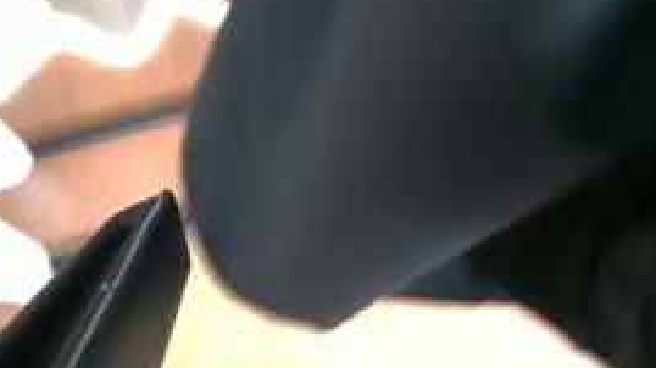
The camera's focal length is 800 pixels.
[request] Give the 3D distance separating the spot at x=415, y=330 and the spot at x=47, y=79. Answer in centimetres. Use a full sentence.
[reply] In the real scene, the spot at x=415, y=330 and the spot at x=47, y=79 are separated by 63.5 cm, point to point.
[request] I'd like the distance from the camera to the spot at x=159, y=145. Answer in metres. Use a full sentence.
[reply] Looking through the camera, the spot at x=159, y=145 is about 1.184 m away.
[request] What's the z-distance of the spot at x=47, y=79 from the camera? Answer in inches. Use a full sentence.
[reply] The distance between the lens and the spot at x=47, y=79 is 47.3 in.
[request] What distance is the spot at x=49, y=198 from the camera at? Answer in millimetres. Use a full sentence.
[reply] The spot at x=49, y=198 has a depth from the camera of 1147 mm.
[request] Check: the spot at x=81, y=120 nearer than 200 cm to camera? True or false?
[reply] true
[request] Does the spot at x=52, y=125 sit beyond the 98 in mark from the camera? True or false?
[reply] false
